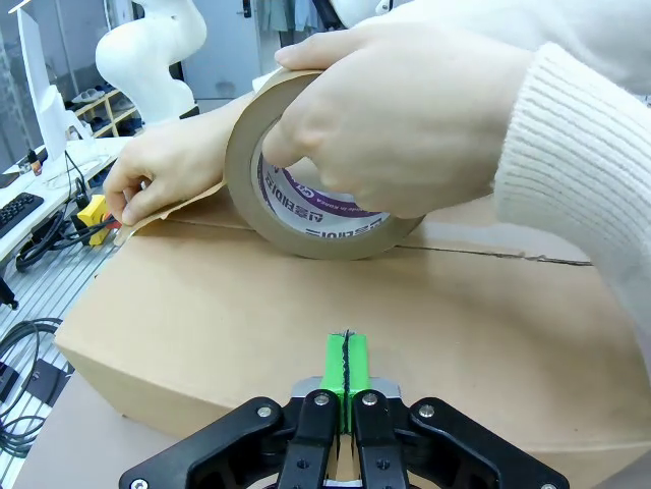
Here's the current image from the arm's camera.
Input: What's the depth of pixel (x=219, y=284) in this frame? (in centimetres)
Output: about 20.1 cm
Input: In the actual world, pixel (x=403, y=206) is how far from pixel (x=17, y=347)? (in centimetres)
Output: about 65.6 cm
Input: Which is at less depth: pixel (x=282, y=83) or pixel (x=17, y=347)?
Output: pixel (x=282, y=83)
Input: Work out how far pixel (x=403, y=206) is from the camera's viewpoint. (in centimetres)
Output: about 15.8 cm
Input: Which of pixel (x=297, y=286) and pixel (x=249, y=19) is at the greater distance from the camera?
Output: pixel (x=249, y=19)
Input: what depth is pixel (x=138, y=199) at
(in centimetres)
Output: about 24.4 cm
